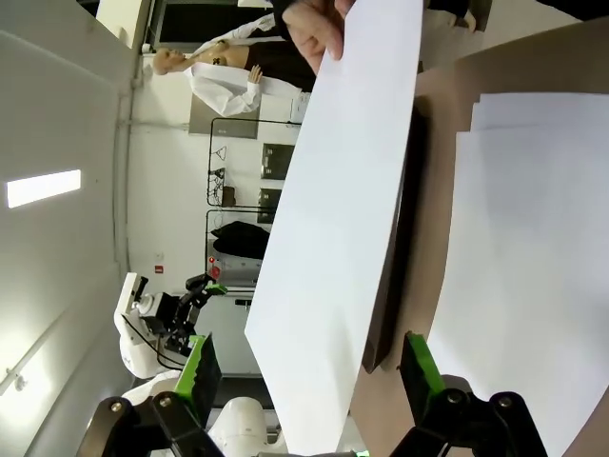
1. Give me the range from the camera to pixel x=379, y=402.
The photo places pixel x=379, y=402 at a depth of 19.5 inches.
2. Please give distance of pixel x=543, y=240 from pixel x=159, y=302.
Measured in 3D, the distance from pixel x=543, y=240 to pixel x=159, y=302 is 22.4 inches.
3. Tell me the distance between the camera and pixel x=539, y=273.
From where the picture was taken, pixel x=539, y=273 is about 8.6 inches away.
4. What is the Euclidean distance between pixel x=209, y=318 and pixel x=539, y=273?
Going straight from pixel x=209, y=318 to pixel x=539, y=273 covers 197.9 inches.
